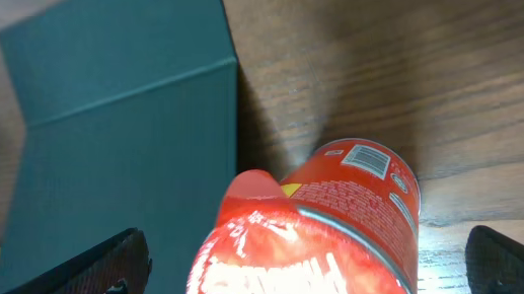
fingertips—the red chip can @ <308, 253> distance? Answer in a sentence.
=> Distance from the claw tips to the red chip can @ <308, 253> is estimated at 0.6 centimeters.
